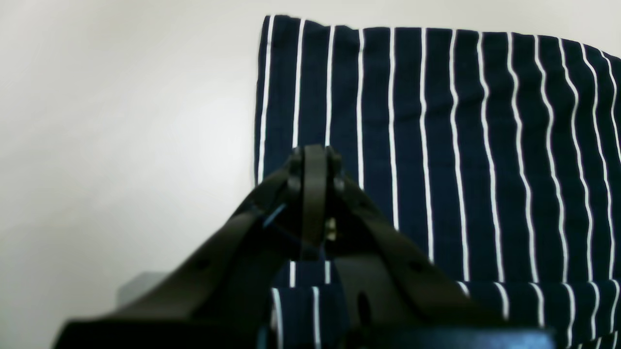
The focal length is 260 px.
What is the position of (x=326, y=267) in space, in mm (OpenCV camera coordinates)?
(10, 80, 233)

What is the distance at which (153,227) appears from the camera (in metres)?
0.239

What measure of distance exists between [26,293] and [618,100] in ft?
1.900

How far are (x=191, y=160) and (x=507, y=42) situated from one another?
31.8cm

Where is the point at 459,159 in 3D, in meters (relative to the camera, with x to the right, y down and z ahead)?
(0.133, -0.016, 0.244)

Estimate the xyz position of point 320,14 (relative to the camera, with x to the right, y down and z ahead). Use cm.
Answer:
(0.4, -15.8, 25.4)

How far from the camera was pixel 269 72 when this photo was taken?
0.826ft

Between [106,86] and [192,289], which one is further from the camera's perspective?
[106,86]

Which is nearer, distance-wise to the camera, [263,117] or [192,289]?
[192,289]

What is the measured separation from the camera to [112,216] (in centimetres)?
24.2

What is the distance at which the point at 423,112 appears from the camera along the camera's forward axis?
0.248 metres

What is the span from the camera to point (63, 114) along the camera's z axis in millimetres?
252

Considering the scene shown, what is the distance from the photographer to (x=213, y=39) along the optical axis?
0.255 metres

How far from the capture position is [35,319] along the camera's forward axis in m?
0.229

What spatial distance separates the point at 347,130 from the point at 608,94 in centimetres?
24.7

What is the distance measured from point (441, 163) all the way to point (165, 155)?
0.256 m

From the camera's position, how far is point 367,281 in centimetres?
7.5

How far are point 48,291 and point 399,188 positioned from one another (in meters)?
0.333

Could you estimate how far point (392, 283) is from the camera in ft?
0.202

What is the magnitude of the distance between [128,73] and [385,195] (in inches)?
10.74
